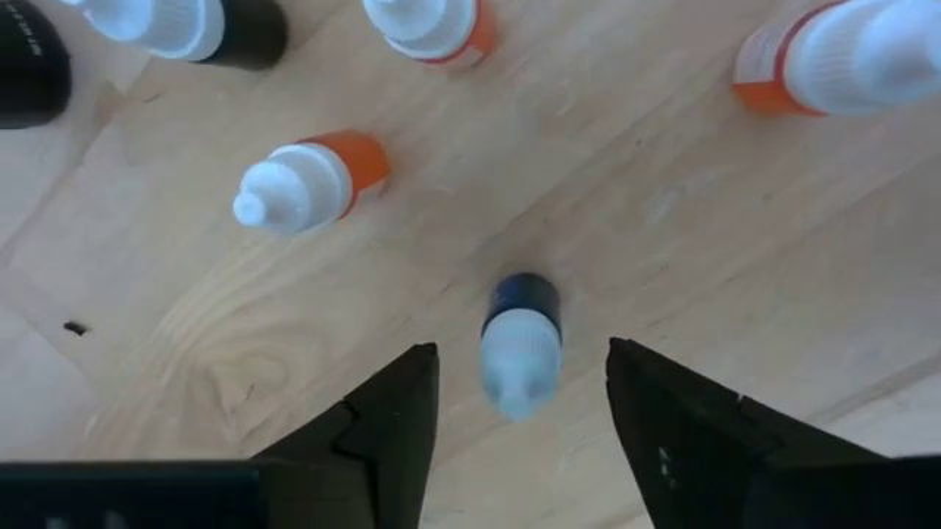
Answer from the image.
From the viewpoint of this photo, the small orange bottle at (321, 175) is 9 centimetres away.
